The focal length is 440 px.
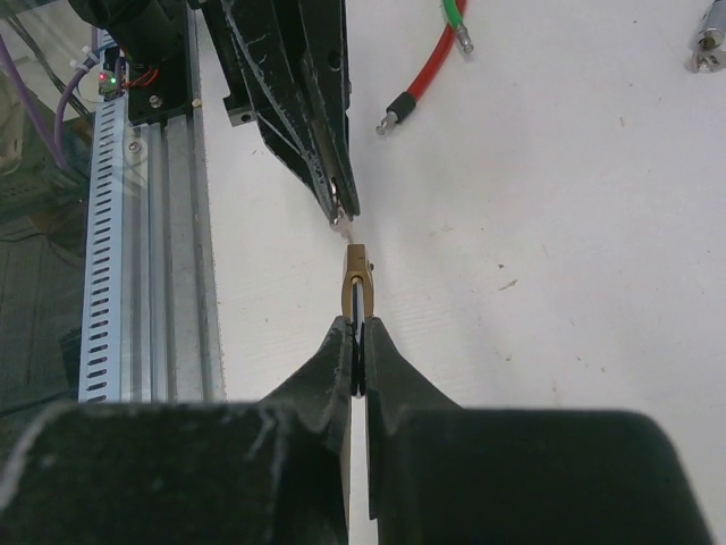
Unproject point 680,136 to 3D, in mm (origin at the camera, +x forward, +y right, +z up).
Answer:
(360, 260, 114)

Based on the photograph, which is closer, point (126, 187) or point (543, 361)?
point (543, 361)

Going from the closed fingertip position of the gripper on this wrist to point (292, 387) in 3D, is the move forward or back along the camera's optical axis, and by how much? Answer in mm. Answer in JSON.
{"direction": "back", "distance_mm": 63}

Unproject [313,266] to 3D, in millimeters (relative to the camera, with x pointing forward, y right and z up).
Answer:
(370, -43, 8)

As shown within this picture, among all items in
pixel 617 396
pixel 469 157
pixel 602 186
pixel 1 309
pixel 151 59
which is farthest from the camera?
pixel 1 309

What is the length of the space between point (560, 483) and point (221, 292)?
1.214 ft

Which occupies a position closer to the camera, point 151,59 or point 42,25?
point 151,59

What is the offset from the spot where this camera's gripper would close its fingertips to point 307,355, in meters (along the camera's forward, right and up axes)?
(0.192, -0.042, -0.044)

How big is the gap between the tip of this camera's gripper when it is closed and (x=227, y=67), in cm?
17.9

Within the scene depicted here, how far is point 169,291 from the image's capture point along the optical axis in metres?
0.39

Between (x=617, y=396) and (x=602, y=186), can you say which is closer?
(x=617, y=396)

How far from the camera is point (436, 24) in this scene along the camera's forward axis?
0.45m

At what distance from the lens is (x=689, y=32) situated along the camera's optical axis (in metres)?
0.40

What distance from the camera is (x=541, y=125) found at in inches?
15.19

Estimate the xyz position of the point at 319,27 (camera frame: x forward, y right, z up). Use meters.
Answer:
(0.211, -0.022, 0.119)

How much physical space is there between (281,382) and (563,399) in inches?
7.95

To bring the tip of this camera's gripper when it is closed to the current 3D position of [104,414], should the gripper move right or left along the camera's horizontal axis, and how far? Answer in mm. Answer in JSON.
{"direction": "left", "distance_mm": 19}

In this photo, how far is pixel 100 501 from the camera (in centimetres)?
3.0

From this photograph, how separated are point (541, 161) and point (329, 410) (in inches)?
14.05

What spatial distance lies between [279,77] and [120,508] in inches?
8.67

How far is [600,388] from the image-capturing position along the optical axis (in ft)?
0.98

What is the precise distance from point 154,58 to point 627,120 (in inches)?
19.05

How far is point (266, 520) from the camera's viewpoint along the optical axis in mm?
30

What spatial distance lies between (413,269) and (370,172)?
104mm

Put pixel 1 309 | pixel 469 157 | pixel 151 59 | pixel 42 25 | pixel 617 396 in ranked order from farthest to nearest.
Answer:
pixel 1 309 > pixel 42 25 > pixel 151 59 > pixel 469 157 > pixel 617 396

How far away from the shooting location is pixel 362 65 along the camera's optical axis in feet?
1.47

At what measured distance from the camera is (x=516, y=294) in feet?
1.09
